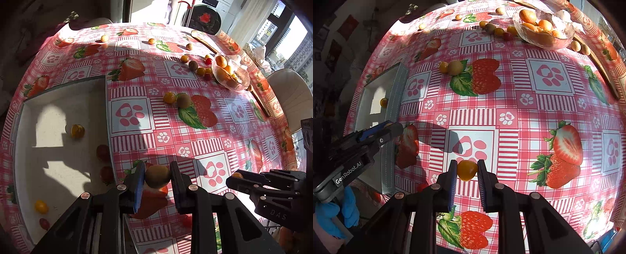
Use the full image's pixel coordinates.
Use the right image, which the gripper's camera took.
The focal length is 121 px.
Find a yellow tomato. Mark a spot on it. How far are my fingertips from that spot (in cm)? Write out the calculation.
Where the fingertips would meet: at (467, 166), depth ≈ 12.9 cm
Yellow tomato: at (467, 170), depth ≈ 11.0 cm
Ahead = object depth - fingertip depth = 11.0 - 12.9 = -1.9 cm
Right of the fingertips ≈ 0.0 cm
Down from the fingertips ≈ -0.2 cm
Total distance = √(ahead² + right² + down²) = √((-1.9)² + 0.0² + (-0.2)²) = 1.9 cm
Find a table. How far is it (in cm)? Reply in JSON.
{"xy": [518, 109], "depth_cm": 14.9}
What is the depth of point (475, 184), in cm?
15.1
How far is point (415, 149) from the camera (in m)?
0.193
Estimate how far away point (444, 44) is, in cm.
22.7
